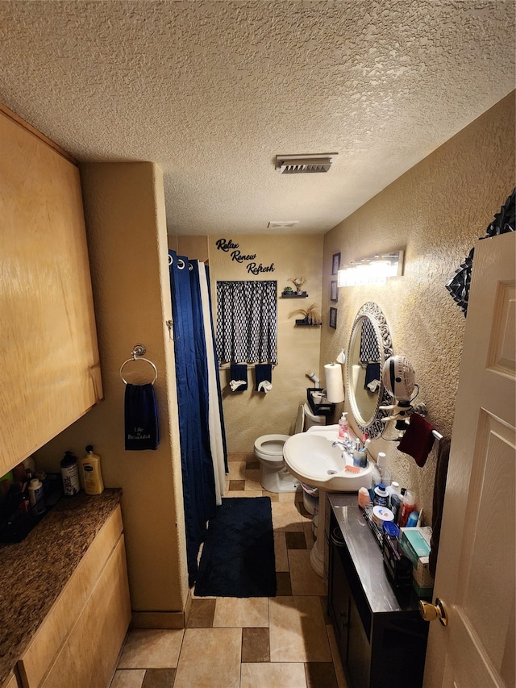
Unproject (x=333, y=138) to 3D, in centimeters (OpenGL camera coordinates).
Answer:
(27, 74, -109)

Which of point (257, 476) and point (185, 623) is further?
point (257, 476)

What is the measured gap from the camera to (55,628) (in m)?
1.04

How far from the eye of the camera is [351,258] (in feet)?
7.02

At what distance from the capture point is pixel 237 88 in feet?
2.61

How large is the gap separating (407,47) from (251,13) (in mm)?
353

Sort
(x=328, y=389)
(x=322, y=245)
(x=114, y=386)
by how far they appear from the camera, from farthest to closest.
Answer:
(x=322, y=245), (x=328, y=389), (x=114, y=386)

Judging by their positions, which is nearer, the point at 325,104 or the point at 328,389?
the point at 325,104

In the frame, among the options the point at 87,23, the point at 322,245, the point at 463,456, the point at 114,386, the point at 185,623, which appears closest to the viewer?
the point at 87,23

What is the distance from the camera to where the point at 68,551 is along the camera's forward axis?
1.21 m

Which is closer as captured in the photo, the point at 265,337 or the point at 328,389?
the point at 328,389

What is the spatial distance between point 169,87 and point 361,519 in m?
1.88

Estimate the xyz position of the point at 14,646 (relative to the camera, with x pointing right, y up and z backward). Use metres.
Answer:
(-0.73, -0.90, -0.90)

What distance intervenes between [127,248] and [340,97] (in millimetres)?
991

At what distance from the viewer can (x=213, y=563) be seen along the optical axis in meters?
2.14

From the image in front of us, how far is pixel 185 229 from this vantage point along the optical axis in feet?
8.69

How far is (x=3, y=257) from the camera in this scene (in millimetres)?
885

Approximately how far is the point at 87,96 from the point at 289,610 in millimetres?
2569

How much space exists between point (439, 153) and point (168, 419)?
1.60 meters

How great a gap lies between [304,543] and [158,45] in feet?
9.13

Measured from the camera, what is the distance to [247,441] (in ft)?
11.1

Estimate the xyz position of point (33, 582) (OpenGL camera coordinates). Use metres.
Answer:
(-0.81, -0.86, -1.09)

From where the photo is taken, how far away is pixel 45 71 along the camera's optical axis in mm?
730
